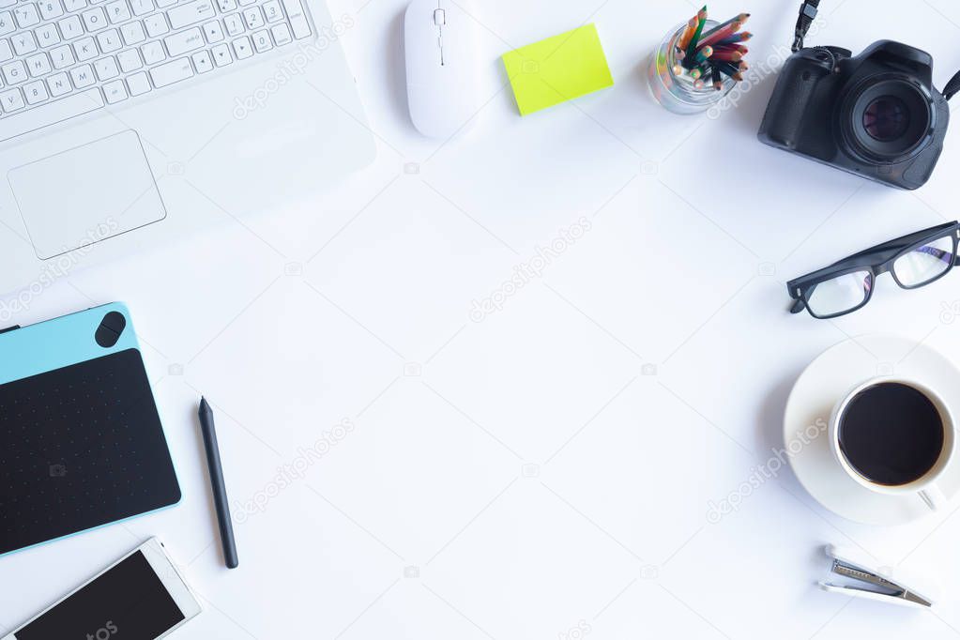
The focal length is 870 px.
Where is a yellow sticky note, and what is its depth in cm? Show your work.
Position in the image: (557, 69)
Opposite edges: (512, 85), (602, 53)
Apparent span = sqrt((602 - 512)**2 + (85 - 53)**2) = 96 px
Real span ~ 7.7 cm
Distance = focal length * real span / apparent span = 870 * 7.7 / 96 = 69.8 cm
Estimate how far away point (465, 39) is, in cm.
68.5
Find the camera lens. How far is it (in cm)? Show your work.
Position in the image: (888, 119)
Opposite edges: (845, 130), (932, 107)
Apparent span = sqrt((932 - 845)**2 + (130 - 107)**2) = 90 px
Real span ~ 6.8 cm
Distance = focal length * real span / apparent span = 870 * 6.8 / 90 = 65.7 cm
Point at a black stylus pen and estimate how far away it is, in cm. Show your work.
Position in the image: (218, 484)
Opposite edges: (201, 396), (234, 567)
Apparent span = sqrt((234 - 201)**2 + (567 - 396)**2) = 174 px
Real span ~ 14.3 cm
Distance = focal length * real span / apparent span = 870 * 14.3 / 174 = 71.5 cm
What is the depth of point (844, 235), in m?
0.716
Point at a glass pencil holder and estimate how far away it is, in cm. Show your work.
Position in the image: (681, 83)
Opposite edges: (659, 46), (704, 111)
Apparent span = sqrt((704 - 659)**2 + (111 - 46)**2) = 79 px
Real span ~ 6.1 cm
Distance = focal length * real span / apparent span = 870 * 6.1 / 79 = 67.2 cm
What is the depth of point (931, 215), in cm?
71.5
